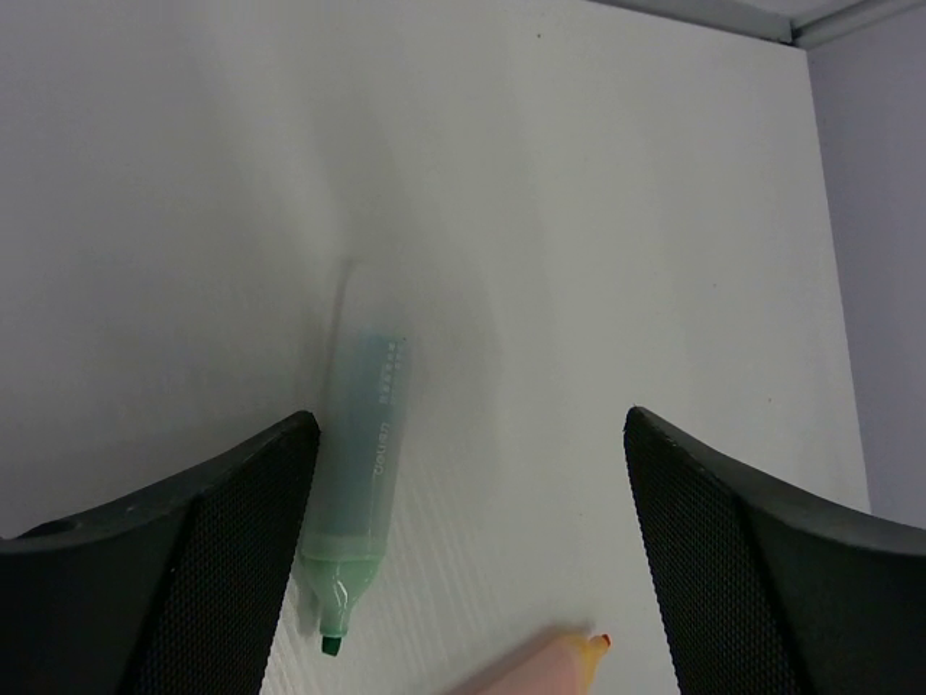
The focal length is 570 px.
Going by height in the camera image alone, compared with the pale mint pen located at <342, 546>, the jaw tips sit higher.
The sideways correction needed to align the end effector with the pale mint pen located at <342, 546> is 3 cm to the left.
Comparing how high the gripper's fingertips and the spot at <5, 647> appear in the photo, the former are higher.
